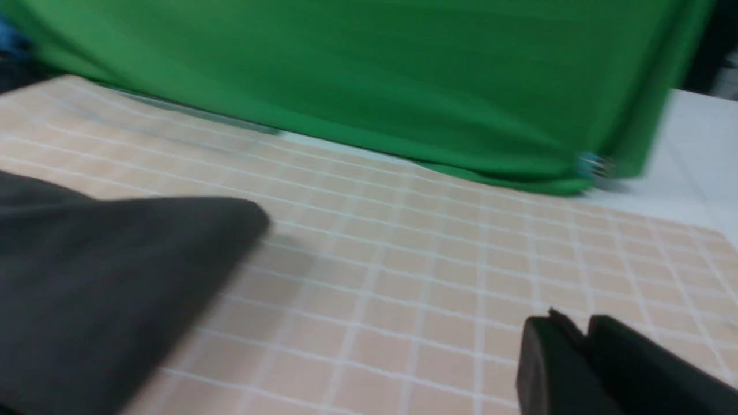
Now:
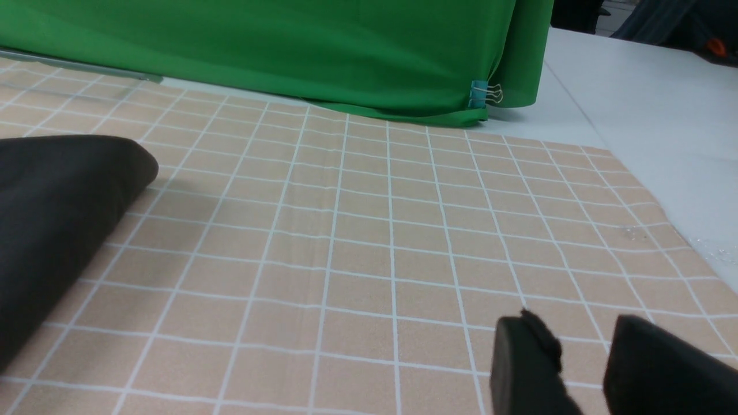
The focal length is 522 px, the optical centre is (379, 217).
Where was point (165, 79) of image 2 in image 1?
[286, 134]
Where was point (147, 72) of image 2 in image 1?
[271, 126]
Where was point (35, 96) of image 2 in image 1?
[175, 145]
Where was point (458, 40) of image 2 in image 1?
[565, 111]
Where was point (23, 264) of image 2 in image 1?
[154, 312]
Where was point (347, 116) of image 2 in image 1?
[448, 178]
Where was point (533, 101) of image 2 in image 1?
[643, 173]
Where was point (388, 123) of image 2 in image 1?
[487, 187]
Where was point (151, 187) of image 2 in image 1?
[262, 241]
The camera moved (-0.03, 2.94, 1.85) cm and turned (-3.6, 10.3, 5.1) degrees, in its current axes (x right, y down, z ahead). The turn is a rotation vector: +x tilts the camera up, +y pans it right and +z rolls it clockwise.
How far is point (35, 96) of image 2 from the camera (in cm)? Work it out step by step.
Match in image 1: (175, 145)
Lens distortion: small
With the camera's turn undone = (175, 145) rotated by (3.6, -10.3, -5.1) degrees = (46, 128)
Disparity in y = 128 - 96 = 32 px
Pixels from centre = 128 - 217 = -89 px
Depth = (focal length * move down - pixels from centre * move ahead) / disparity = (522 * 2.94 - (-89) * 1.85) / 32 = (1534.68 - (-164.65)) / 32 = 1699.33 / 32 = 53.1 cm
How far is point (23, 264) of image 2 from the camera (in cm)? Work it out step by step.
Match in image 1: (154, 312)
Lens distortion: small
With the camera's turn undone = (154, 312) rotated by (3.6, -10.3, -5.1) degrees = (45, 312)
Disparity in y = 312 - 264 = 48 px
Pixels from centre = 312 - 217 = 95 px
Depth = (focal length * move down - pixels from centre * move ahead) / disparity = (522 * 2.94 - 95 * 1.85) / 48 = (1534.68 - 175.75) / 48 = 1358.93 / 48 = 28.3 cm
